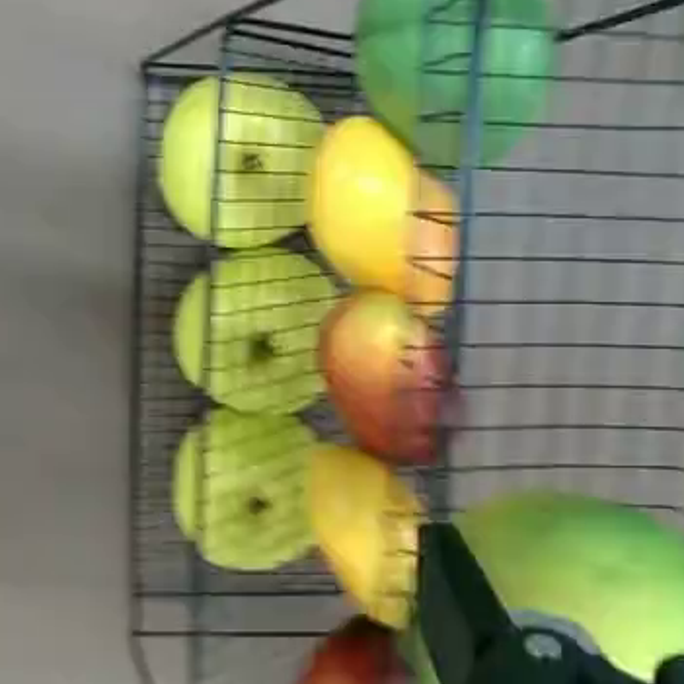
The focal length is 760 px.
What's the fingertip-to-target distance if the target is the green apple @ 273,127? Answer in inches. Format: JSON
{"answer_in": 12.5}
